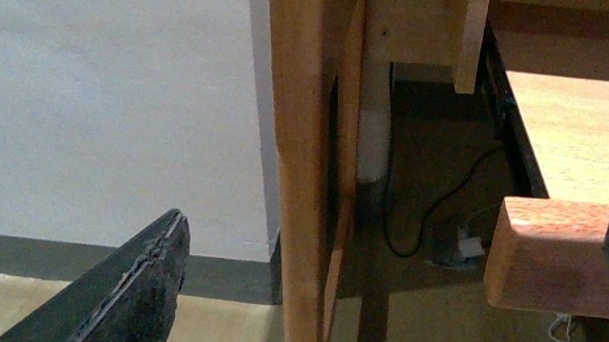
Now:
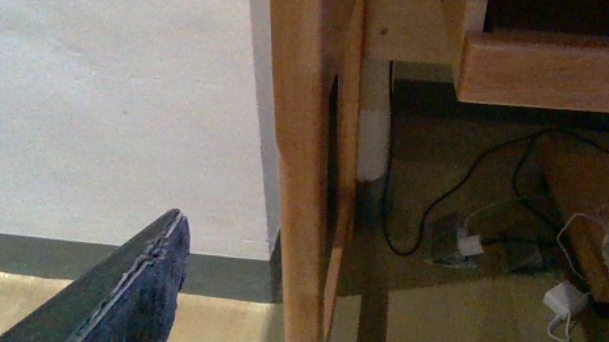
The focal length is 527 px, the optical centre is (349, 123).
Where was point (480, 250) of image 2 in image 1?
[481, 252]
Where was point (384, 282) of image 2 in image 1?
[385, 283]
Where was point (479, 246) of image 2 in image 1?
[480, 248]
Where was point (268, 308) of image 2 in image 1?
[268, 310]
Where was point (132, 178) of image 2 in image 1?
[131, 179]
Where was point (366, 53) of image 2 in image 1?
[366, 54]
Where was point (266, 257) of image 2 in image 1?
[266, 258]
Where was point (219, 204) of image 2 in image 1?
[218, 206]
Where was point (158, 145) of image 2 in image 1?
[158, 146]
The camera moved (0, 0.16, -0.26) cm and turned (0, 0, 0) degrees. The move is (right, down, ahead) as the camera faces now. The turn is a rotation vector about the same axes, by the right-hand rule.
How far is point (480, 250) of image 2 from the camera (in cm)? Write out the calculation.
Same point in image 1: (481, 252)
Lens distortion: small
Without the rotation = (481, 252) rotated by (0, 0, 0) degrees = (481, 252)
Shift in y = 252 - 250 = 2 px, too small to triangulate
Estimated depth ≈ 105.8 cm
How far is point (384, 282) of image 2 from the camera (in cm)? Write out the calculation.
Same point in image 1: (385, 283)
Lens distortion: small
Without the rotation = (385, 283) rotated by (0, 0, 0) degrees = (385, 283)
Shift in x = 385 - 384 = 1 px, too small to triangulate
Estimated depth ≈ 100.0 cm
